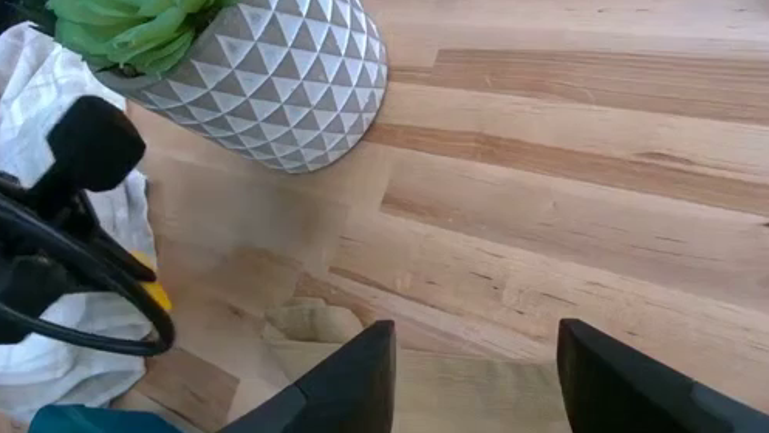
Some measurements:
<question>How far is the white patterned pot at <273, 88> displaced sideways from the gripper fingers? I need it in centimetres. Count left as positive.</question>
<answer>10</answer>
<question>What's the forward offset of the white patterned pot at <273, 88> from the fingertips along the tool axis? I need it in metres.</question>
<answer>0.18</answer>
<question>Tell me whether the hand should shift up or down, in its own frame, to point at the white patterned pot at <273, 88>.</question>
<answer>up</answer>
